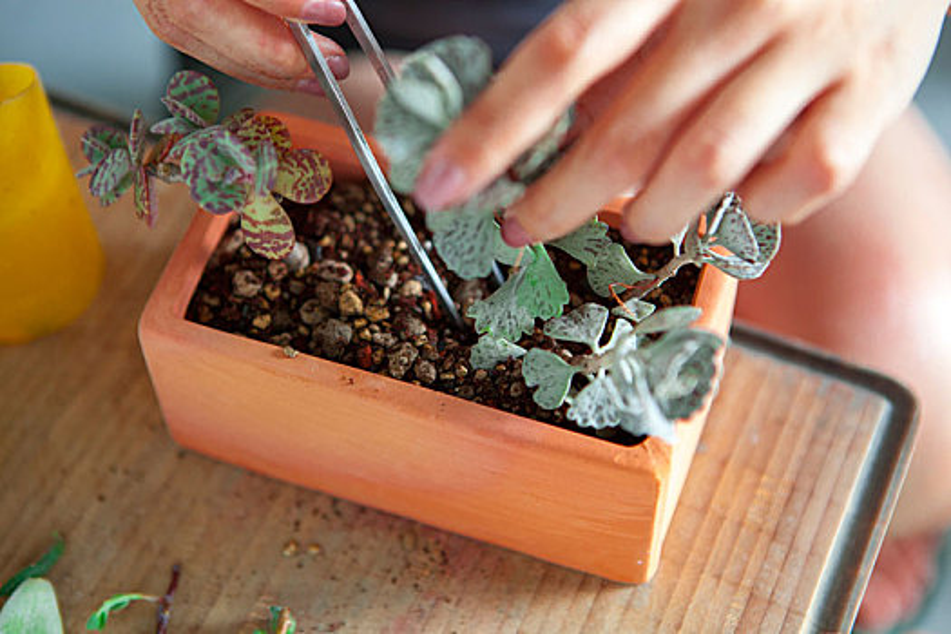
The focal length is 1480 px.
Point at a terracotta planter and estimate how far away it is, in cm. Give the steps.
Location: (412, 432)
Edge pixels: (140, 334), (667, 518)
Apparent size = √((667 - 140)² + (518 - 334)²) = 558 px
Real size ≈ 16.6 cm
Depth = focal length · real size / apparent size = 1480 · 16.6 / 558 = 44.0 cm
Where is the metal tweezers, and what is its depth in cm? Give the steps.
Location: (363, 145)
Edge pixels: (345, 0), (461, 326)
Apparent size = √((461 - 345)² + (326 - 0)²) = 346 px
Real size ≈ 9.8 cm
Depth = focal length · real size / apparent size = 1480 · 9.8 / 346 = 41.9 cm
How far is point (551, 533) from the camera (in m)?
0.447
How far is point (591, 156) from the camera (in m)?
0.357
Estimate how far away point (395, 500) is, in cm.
46.7
